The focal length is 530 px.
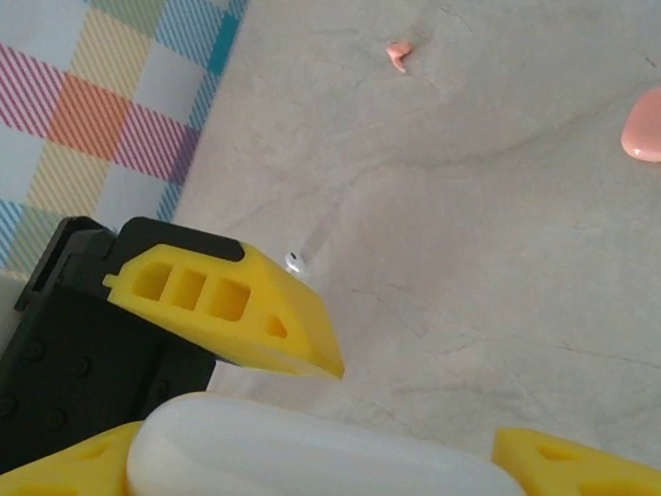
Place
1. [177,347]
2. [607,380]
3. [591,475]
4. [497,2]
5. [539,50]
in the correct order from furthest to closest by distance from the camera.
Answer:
[497,2] → [539,50] → [607,380] → [177,347] → [591,475]

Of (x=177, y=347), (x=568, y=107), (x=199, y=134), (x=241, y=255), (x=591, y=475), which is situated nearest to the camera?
(x=591, y=475)

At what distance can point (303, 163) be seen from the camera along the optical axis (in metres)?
0.555

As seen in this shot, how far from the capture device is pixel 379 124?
493 millimetres

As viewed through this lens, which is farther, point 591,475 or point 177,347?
point 177,347

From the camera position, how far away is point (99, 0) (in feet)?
2.137

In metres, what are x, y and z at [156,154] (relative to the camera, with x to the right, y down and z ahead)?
(-0.251, -0.135, 0.753)

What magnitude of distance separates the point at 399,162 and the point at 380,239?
0.233 feet

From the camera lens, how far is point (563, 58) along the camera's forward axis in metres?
0.385

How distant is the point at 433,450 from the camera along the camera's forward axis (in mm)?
66

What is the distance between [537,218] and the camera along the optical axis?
0.371m

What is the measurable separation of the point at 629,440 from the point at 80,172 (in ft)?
2.197

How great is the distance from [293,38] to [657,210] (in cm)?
44.0

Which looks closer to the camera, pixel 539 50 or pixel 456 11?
pixel 539 50

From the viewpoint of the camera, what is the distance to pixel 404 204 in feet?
1.485

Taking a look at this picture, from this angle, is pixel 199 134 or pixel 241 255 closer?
pixel 241 255

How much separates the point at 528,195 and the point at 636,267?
0.088 meters

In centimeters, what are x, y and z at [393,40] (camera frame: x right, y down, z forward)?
(6.0, -19.8, 50.5)

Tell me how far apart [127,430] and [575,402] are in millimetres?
317

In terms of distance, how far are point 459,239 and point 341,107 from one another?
20.3 cm

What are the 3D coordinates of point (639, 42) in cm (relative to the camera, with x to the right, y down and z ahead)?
(20.5, -13.7, 35.2)

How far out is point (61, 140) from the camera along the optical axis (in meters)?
0.663

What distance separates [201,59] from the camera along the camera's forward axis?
2.505 ft
